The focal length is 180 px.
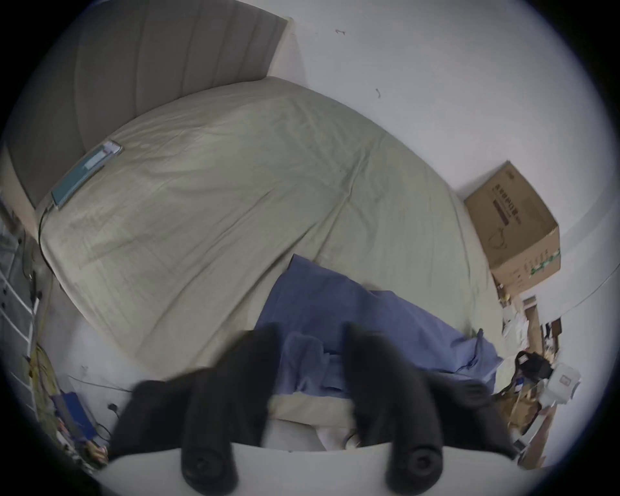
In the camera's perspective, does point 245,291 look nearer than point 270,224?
Yes

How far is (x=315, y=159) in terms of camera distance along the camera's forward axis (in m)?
0.35

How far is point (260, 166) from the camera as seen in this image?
277 millimetres

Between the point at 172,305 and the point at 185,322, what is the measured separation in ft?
0.07

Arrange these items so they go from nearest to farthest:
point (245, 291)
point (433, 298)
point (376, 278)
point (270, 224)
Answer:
point (245, 291) → point (270, 224) → point (376, 278) → point (433, 298)

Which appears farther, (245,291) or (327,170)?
(327,170)

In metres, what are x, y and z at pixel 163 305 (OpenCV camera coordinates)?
(-0.140, 0.054, 0.134)

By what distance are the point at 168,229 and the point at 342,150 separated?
0.42 m

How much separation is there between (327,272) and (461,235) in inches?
27.16

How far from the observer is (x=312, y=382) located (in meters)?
0.15

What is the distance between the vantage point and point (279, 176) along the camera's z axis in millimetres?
283

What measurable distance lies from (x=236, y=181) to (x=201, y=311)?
7.27 inches

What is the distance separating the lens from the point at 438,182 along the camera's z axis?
77.8 cm

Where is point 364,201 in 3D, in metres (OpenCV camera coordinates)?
(0.107, -0.095, 0.347)

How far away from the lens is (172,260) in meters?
0.16

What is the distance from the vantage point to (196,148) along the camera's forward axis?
24.3cm

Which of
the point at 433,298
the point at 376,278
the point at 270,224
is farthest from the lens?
the point at 433,298

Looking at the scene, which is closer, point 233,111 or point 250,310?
point 250,310

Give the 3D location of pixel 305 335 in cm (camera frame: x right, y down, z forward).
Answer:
(-0.5, 8.7, 17.0)

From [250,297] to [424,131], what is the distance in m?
1.15

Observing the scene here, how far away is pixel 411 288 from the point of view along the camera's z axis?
28.9cm

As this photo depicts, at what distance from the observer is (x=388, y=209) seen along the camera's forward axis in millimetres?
374

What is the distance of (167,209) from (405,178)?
0.64m
